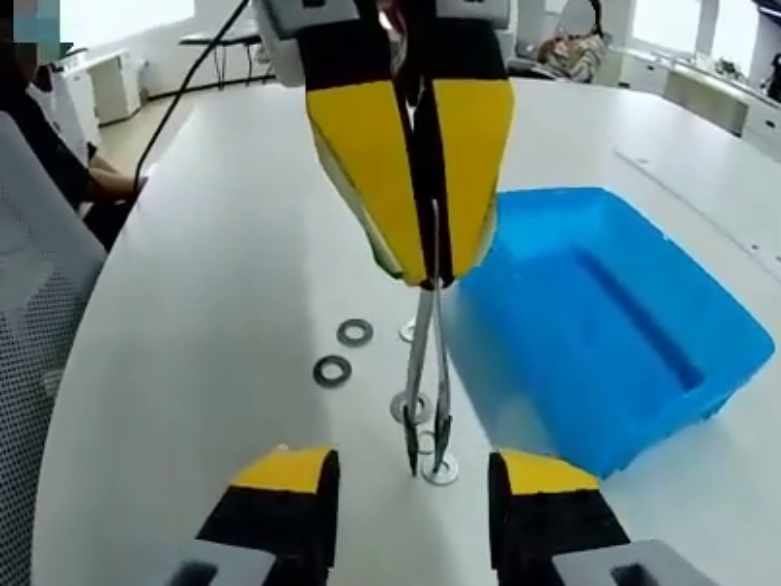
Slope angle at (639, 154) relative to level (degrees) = 0
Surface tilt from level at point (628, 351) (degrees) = 0
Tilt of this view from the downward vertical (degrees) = 49
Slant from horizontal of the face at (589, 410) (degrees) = 88
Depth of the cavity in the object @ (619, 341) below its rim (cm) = 5.0
